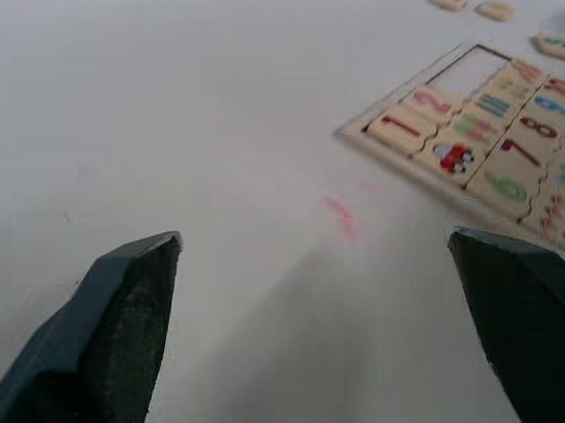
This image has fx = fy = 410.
Query: How far away from the viewer does pixel column 226, row 405 sit?
Result: 112 mm
Query: How far off is pixel column 351, row 404 from whoever took this picture?
Result: 118 mm
Query: Of pixel column 494, row 83 and pixel column 445, row 30, which sits deeper in the scene?
Result: Pixel column 445, row 30
Query: Farther one, pixel column 504, row 295 or pixel column 324, row 193?
Result: Pixel column 324, row 193
Query: Give me the depth of pixel column 528, row 110.
Result: 252 mm
Query: Please compute the straight-line distance between pixel column 528, row 110 and pixel column 351, row 404.
Result: 222 mm
